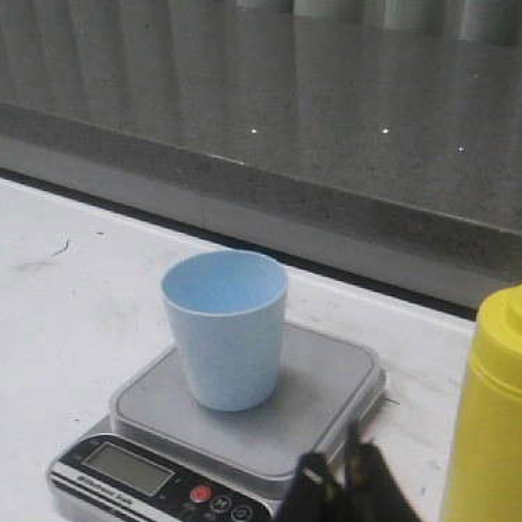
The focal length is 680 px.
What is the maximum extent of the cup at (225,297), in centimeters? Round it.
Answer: 10 cm end to end.
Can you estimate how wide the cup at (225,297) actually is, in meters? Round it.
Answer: The cup at (225,297): about 0.06 m.
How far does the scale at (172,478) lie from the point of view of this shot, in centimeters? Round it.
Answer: Roughly 40 cm.
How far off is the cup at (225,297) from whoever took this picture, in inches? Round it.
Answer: Depth: 17 in.
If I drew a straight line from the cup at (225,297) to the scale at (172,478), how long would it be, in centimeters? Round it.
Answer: ~11 cm
